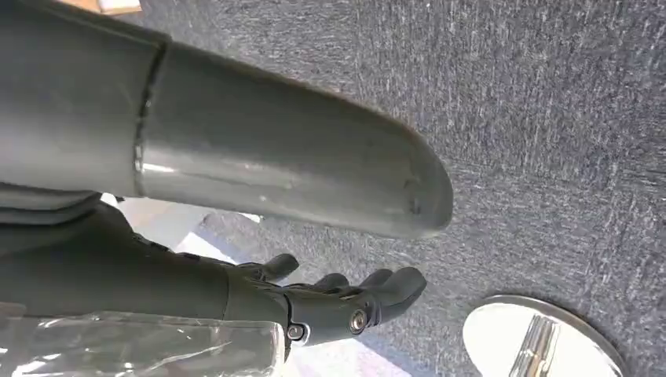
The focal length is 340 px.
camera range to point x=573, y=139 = 53 centimetres.
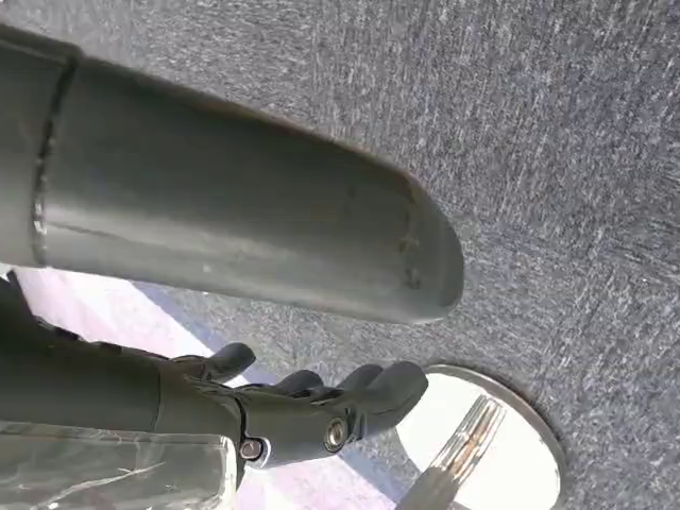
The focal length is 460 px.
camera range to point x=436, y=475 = 79 centimetres.
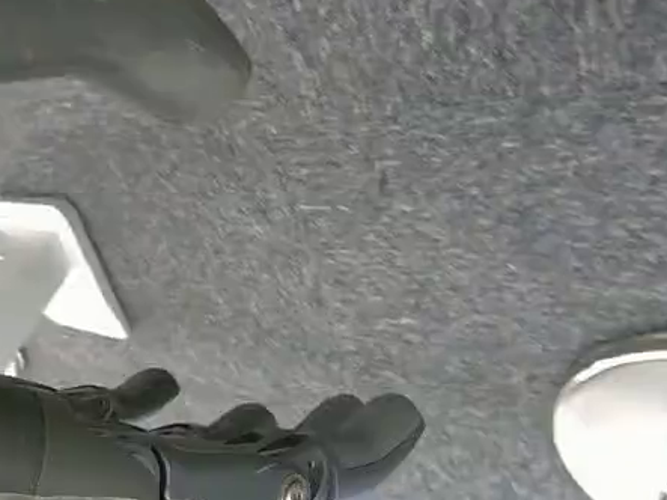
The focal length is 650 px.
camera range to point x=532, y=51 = 64 centimetres.
